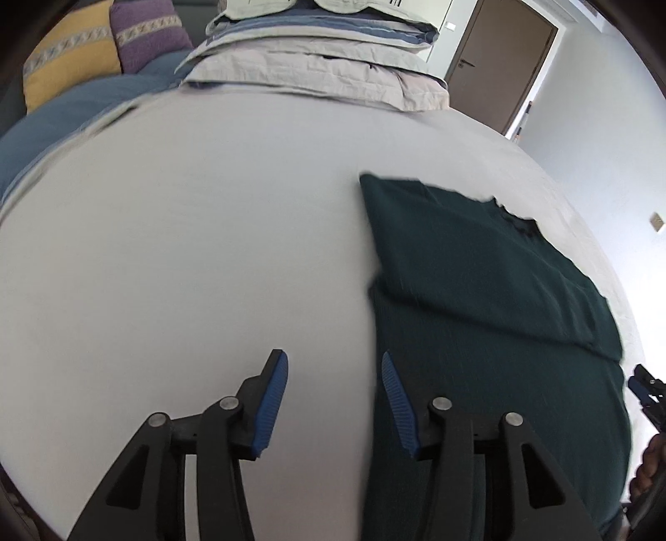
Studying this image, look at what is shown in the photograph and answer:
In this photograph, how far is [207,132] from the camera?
0.290 meters

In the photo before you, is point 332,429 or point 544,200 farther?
point 544,200

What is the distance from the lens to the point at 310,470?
0.108m

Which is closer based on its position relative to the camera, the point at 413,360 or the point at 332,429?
the point at 332,429

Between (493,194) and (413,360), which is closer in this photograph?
(413,360)

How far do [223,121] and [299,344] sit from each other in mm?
382

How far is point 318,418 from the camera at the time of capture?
0.126 metres

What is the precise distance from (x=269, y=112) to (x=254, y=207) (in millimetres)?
289

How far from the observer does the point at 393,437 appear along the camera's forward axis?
123mm

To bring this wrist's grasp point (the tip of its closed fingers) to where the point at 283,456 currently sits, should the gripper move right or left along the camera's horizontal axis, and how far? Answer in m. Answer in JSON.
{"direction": "left", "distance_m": 0.026}

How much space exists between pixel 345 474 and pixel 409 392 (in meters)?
0.074

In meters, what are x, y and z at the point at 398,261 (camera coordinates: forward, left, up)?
(0.196, -0.052, 0.019)

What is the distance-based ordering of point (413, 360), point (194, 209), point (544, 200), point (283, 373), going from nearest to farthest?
point (283, 373) < point (413, 360) < point (194, 209) < point (544, 200)

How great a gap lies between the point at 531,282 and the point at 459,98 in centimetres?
261.5

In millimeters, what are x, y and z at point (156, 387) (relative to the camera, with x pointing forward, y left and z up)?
(110, 100, -57)

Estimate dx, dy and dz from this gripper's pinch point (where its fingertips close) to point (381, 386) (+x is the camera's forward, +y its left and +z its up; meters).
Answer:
(0.014, -0.029, -0.026)

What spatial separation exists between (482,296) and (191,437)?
0.230 metres

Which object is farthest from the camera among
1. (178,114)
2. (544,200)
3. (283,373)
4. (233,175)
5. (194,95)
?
(544,200)

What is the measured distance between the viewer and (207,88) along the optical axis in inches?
16.91

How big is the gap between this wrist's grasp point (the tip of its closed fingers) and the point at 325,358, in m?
0.019

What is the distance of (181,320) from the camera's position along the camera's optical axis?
13.8 centimetres

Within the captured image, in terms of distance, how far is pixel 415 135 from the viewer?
0.444 meters

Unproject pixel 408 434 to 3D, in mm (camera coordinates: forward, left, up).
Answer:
(67, -23, -46)

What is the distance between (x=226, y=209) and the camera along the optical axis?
20.2 cm

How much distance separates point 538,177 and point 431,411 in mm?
1036

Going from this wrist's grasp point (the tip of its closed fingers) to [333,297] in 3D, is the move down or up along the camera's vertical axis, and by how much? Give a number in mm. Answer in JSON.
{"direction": "up", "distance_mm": 27}

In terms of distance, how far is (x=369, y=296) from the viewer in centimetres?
18.1
